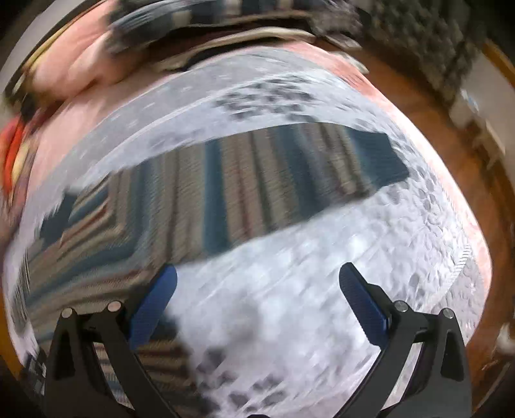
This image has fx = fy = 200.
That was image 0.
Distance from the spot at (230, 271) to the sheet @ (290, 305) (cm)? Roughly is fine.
about 8 cm
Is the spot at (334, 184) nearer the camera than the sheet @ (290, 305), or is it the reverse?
the sheet @ (290, 305)
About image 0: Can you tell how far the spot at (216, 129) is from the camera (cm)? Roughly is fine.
about 28 cm
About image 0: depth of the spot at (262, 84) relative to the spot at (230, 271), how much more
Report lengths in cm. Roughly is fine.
about 11 cm
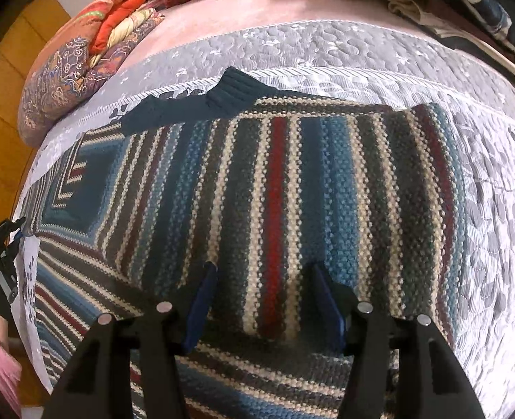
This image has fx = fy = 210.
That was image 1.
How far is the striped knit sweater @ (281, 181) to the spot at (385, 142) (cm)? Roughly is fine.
about 8 cm
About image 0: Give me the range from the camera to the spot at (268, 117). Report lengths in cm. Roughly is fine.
about 29 cm
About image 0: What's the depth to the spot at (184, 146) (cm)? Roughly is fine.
about 27 cm
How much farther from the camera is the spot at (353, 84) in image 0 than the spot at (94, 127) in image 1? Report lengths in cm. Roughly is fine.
5 cm
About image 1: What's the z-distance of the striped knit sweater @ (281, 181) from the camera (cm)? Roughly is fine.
about 13 cm
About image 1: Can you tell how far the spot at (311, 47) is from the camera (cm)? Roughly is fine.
about 20 cm
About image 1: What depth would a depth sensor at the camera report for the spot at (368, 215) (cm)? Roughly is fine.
about 11 cm
